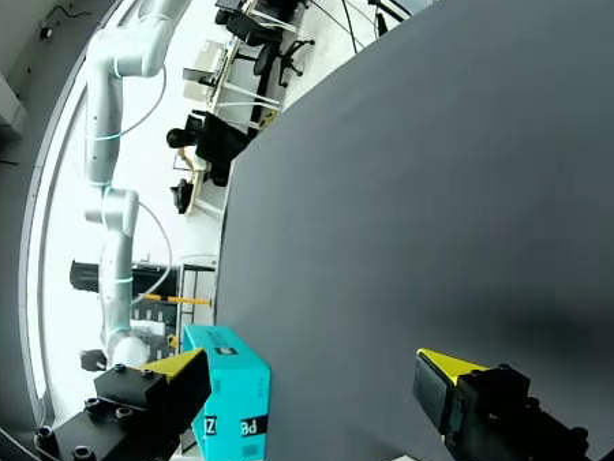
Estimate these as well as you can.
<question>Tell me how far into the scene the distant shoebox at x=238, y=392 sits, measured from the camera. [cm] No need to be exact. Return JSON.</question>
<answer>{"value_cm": 56}</answer>
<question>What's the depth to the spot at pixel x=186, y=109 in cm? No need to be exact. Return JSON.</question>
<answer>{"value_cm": 323}</answer>
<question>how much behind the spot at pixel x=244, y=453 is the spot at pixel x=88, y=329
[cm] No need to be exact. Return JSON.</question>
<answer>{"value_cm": 196}</answer>
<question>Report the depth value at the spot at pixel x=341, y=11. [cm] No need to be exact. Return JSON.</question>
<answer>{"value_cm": 232}</answer>
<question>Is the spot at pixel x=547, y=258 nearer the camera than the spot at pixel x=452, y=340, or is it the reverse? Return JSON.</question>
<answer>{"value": "spot at pixel x=547, y=258"}</answer>
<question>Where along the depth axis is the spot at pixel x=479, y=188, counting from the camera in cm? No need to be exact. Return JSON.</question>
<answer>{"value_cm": 27}</answer>
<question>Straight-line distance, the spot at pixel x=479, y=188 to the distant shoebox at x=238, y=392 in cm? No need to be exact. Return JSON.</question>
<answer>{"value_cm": 61}</answer>
